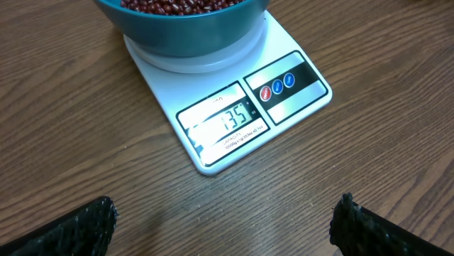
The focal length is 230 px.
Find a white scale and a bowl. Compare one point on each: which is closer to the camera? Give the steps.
White scale: pixel (237, 93), depth ≈ 21.5 cm
Bowl: pixel (188, 35), depth ≈ 15.9 cm
Depths: 15.9 < 21.5
Closer to the camera: bowl
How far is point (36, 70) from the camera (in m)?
0.24
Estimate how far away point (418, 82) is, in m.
0.25
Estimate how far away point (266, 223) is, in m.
0.19
